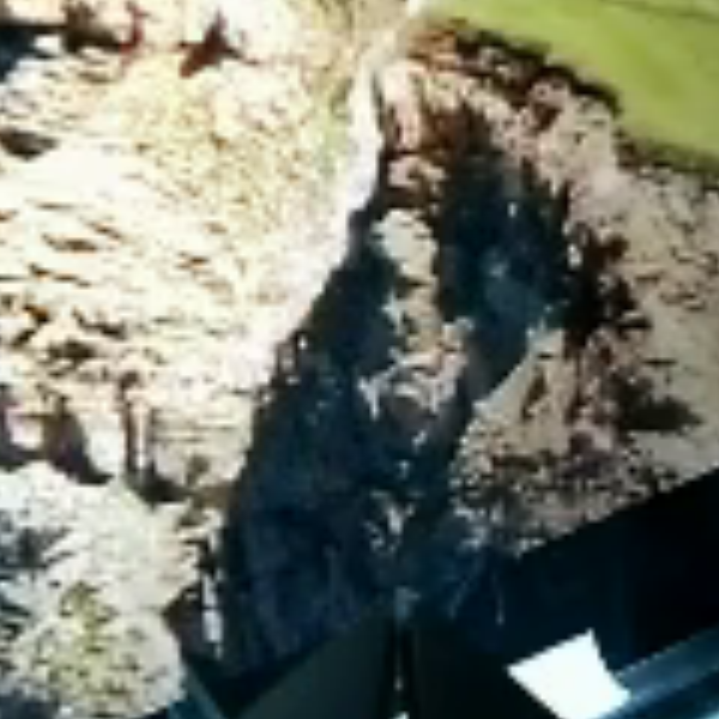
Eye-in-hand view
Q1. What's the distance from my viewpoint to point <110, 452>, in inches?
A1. It's 11.0 in away.

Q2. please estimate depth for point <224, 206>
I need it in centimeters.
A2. It's roughly 28.1 cm from the lens.

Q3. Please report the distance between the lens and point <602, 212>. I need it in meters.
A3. I'd estimate 0.314 m.

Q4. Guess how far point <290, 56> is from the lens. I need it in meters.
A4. I'd estimate 0.282 m.

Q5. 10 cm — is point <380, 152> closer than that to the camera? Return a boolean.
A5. false

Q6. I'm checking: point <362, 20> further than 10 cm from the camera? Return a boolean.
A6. true

